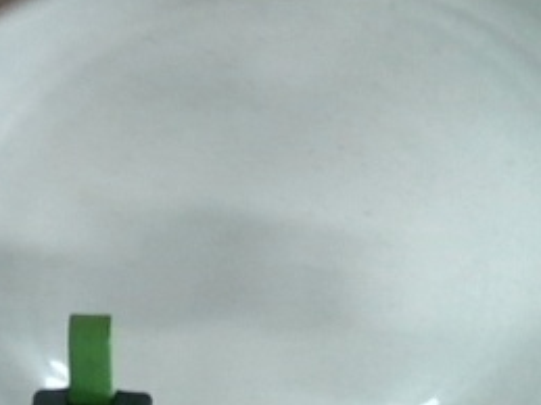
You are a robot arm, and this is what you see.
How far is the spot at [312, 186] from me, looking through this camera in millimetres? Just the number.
191

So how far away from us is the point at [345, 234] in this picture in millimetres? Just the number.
198

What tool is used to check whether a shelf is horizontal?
A spirit level

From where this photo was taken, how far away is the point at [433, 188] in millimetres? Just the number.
194

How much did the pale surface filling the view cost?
I can't tell its price from the photo.

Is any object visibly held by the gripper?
No, nothing can be seen held by the gripper.

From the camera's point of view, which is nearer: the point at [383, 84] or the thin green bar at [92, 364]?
thin green bar at [92, 364]

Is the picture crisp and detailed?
No, it looks soft and rather blurry.

